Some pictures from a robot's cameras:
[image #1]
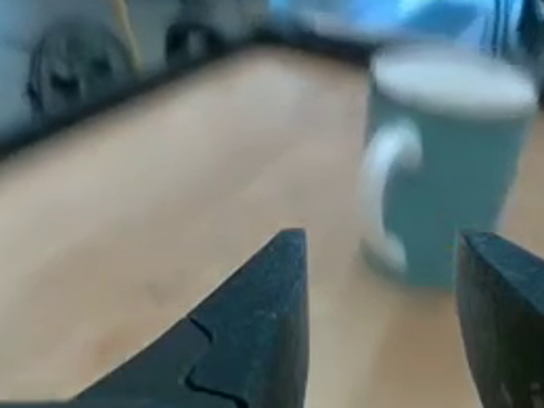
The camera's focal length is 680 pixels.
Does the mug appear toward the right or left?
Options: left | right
right
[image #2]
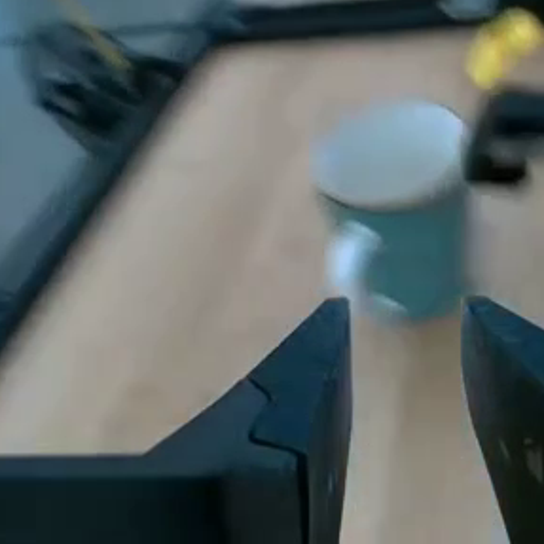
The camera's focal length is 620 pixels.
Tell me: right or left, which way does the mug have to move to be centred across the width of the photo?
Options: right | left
left
